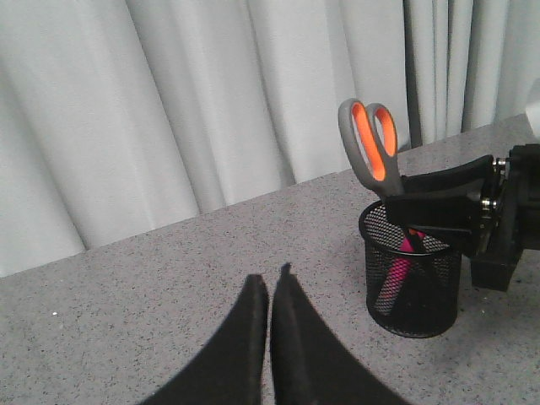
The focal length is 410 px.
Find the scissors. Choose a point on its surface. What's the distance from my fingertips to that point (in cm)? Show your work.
Where the fingertips would meet: pixel (269, 304), depth ≈ 11.6 cm
Scissors: pixel (359, 118), depth ≈ 31.2 cm
Forward = object depth - fingertip depth = 31.2 - 11.6 = 19.6 cm
Right of the fingertips ≈ 6.7 cm
Down from the fingertips ≈ -8.3 cm
Total distance = sqrt(forward^2 + right^2 + down^2) = sqrt(19.6^2 + 6.7^2 + (-8.3)^2) = 22.3 cm
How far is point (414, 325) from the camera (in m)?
0.363
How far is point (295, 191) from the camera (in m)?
0.625
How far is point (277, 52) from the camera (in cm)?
55.4
